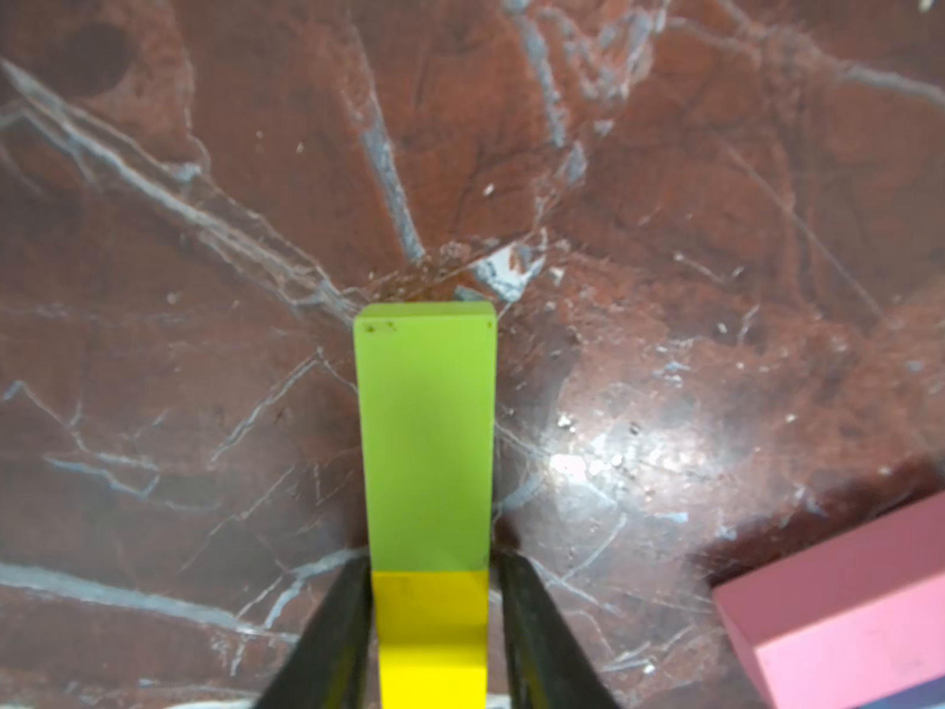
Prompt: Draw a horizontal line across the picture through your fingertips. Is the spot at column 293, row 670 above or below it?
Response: Below

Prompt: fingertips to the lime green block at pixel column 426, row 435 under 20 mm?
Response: Nope

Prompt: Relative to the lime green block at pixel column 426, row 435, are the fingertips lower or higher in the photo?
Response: Lower

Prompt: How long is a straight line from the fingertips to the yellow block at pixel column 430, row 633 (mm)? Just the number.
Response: 12

